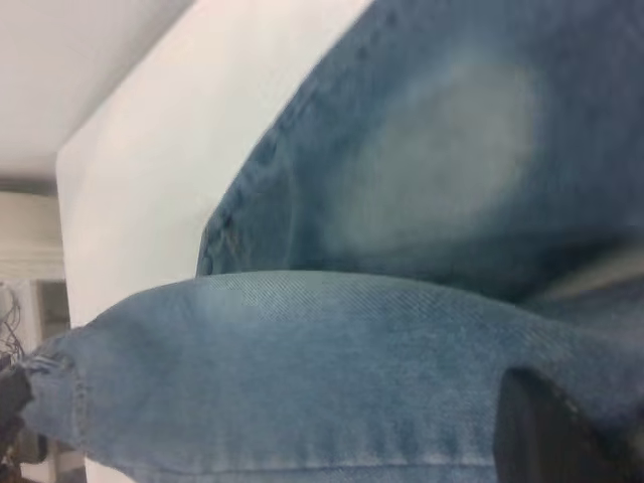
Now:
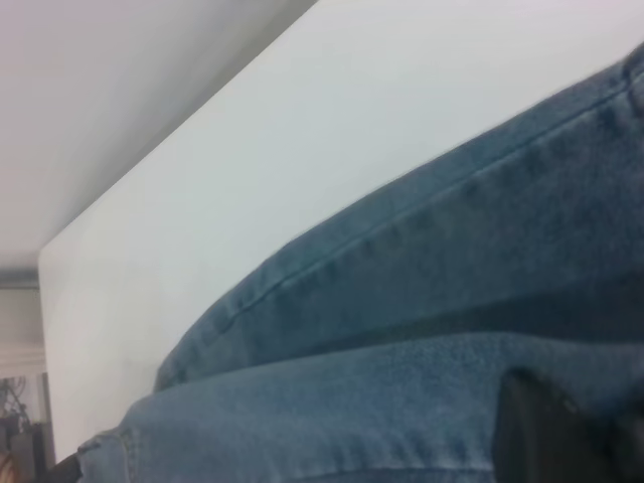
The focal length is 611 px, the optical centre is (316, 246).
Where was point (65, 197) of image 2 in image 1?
[93, 81]
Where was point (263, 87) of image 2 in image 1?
out of view
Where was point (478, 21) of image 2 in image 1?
out of view
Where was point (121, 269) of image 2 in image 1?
[149, 131]
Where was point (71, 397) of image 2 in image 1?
[93, 271]
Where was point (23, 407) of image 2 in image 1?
[19, 341]
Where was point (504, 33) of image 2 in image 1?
out of view
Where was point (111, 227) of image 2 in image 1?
[139, 98]
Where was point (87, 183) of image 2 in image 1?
[115, 64]
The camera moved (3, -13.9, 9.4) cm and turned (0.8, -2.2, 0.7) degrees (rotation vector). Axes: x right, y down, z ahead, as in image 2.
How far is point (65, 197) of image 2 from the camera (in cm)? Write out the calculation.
Match in image 1: (93, 81)
Lens distortion: small
With the camera's turn undone = (93, 81) rotated by (-0.8, 2.2, -0.7) degrees = (118, 95)
Shift in y = 95 − 197 = -102 px
Pixels from centre = 95 − 246 = -151 px
Depth = (focal length × move down − pixels from centre × move ahead) / shift = (611 × (-13.9) − (-151) × 9.4) / (-102) = (-8492.9 − (-1419.4)) / (-102) = -7073.5 / (-102) = 69.3 cm
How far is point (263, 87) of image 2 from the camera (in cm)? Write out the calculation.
Match in image 1: out of view, so can't triangulate
Estimated depth ≈ 37.1 cm
